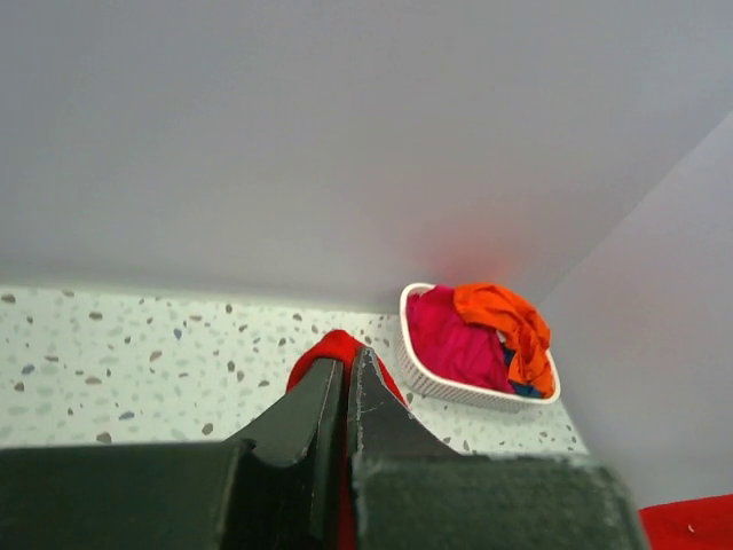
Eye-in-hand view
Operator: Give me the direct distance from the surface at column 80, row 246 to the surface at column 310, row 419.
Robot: The distance is about 747 millimeters.
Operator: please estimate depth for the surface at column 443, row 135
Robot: About 691 millimeters.
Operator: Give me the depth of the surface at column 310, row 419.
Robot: Looks like 85 millimeters.
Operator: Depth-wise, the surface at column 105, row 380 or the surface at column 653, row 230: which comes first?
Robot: Going with the surface at column 105, row 380.
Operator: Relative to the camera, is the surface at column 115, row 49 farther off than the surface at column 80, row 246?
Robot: no
